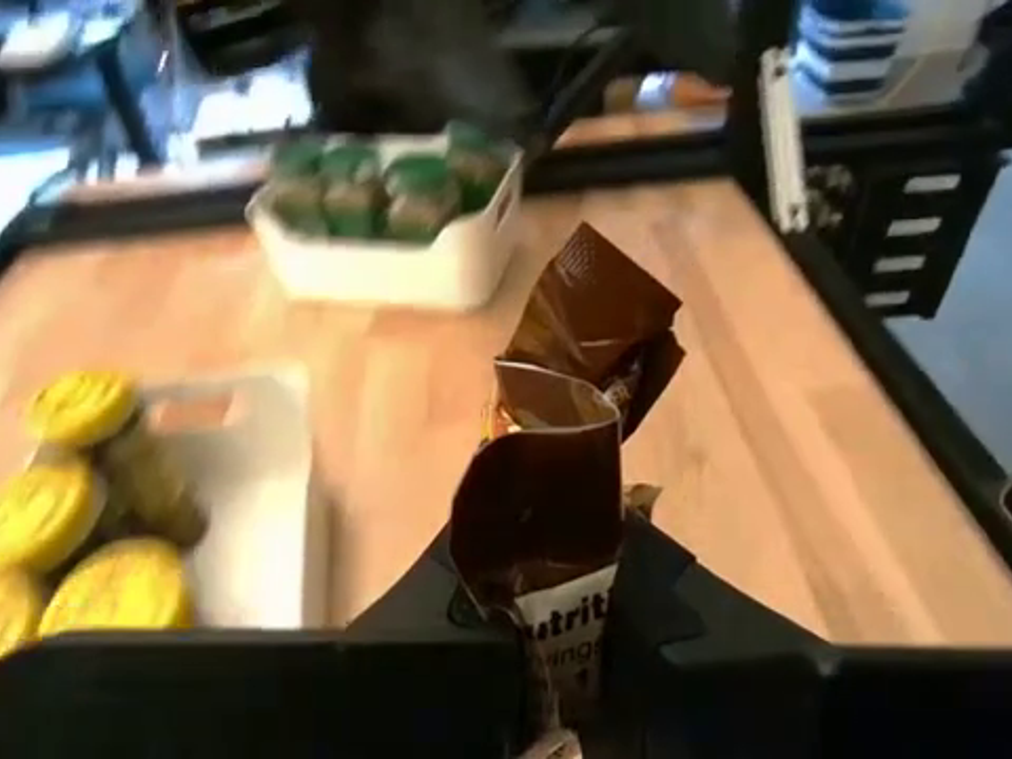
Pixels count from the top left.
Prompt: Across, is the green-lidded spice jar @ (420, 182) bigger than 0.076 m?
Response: No.

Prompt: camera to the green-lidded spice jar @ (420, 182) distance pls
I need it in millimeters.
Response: Its depth is about 484 mm.

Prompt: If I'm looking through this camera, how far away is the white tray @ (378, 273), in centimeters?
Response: Estimated at 51.9 cm.

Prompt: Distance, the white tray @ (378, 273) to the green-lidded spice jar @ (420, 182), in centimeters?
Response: Approximately 7.6 cm.

